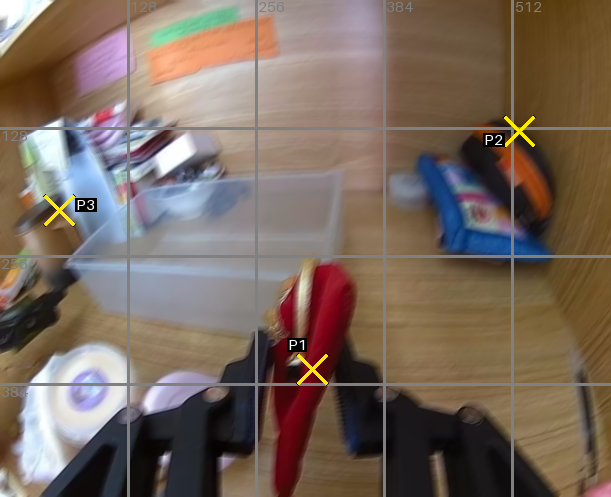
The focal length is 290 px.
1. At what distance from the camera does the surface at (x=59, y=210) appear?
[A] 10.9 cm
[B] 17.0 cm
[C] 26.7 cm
[C] 26.7 cm
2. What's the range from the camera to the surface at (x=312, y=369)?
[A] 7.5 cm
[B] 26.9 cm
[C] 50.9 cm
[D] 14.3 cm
[A] 7.5 cm
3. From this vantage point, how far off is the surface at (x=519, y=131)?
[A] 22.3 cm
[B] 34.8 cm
[A] 22.3 cm
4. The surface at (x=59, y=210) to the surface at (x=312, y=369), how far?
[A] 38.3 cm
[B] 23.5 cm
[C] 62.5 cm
[A] 38.3 cm
